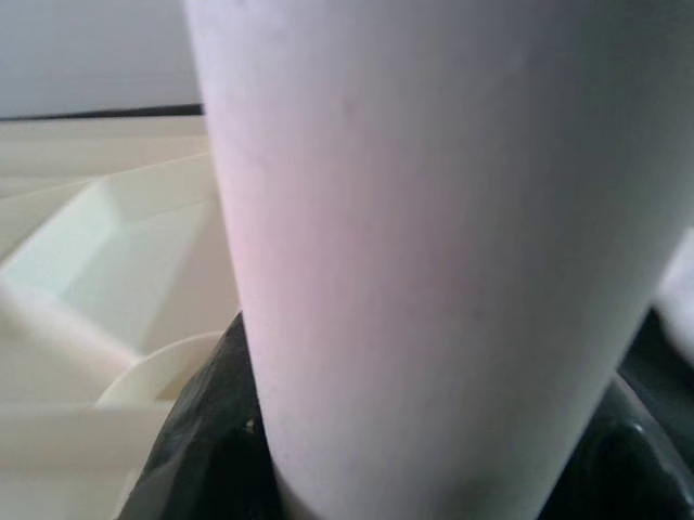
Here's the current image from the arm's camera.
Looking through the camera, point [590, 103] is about 4 cm away.
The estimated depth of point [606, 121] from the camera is 4 cm.
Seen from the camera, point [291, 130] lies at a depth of 4 cm.
